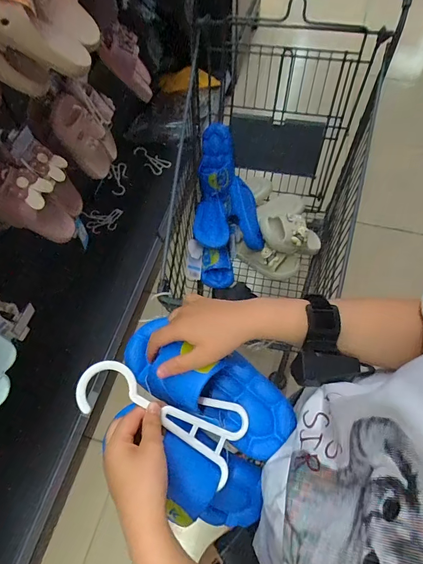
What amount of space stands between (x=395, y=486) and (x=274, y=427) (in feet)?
0.756

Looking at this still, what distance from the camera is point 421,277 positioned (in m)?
1.894

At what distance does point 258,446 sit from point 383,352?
7.20 inches

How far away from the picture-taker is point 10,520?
1045 mm

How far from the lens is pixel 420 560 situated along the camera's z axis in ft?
0.543

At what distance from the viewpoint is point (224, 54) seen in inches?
36.27

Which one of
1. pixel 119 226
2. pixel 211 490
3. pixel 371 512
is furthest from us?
pixel 119 226

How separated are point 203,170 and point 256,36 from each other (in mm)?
381

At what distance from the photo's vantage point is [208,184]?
1.031 m

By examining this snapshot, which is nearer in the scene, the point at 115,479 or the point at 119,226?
the point at 115,479

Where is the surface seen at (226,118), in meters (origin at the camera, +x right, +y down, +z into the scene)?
(0.043, -0.478, 1.009)

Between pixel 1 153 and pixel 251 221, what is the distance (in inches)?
24.22

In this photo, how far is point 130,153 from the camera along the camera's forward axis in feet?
5.340

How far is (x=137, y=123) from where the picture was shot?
1689 millimetres

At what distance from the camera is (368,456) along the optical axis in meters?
0.237

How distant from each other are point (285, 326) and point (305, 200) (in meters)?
0.845

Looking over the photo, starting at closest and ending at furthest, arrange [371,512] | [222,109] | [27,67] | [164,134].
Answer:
[371,512]
[27,67]
[222,109]
[164,134]

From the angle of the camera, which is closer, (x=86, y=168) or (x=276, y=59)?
(x=276, y=59)

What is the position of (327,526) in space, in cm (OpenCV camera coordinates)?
(8.6, 18.1, 25.5)

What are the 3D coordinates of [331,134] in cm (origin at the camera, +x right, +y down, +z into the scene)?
(34.2, -42.1, 98.4)

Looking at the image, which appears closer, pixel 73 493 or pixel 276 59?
pixel 276 59

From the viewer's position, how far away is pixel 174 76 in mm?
1416

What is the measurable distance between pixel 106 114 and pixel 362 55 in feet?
2.288
